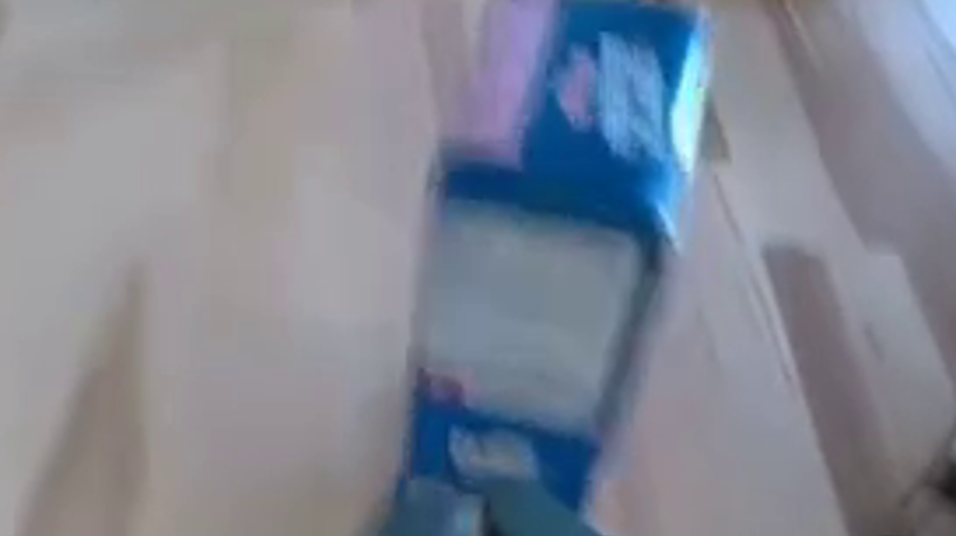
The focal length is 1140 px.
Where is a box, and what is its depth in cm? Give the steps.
Location: (572, 138)
Edges: (432, 214), (664, 269)
Apparent span = √((664 - 432)² + (269 - 214)²) = 238 px
Physical span ≈ 4.1 cm
Depth = focal length × physical span / apparent span = 1140 × 4.1 / 238 = 19.6 cm
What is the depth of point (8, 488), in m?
0.30
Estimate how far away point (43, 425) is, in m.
0.31
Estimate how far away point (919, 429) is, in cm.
31.5
